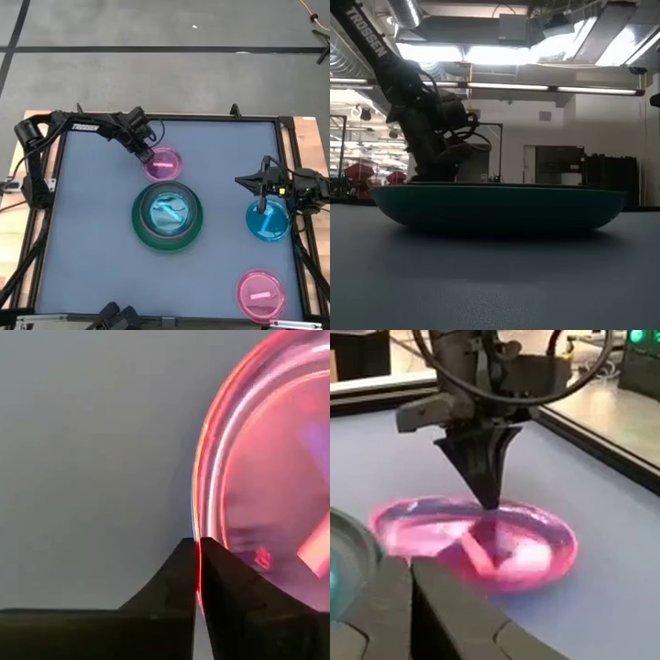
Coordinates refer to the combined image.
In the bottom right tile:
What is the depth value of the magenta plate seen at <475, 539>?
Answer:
17 inches
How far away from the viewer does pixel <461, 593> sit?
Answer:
3 inches
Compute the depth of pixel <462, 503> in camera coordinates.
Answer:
19 inches
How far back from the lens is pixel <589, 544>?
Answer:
18 inches
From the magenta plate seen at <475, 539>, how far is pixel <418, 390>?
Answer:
17 inches
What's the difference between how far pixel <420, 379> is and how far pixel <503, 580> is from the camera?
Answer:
17 inches
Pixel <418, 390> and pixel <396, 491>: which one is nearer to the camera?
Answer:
pixel <396, 491>
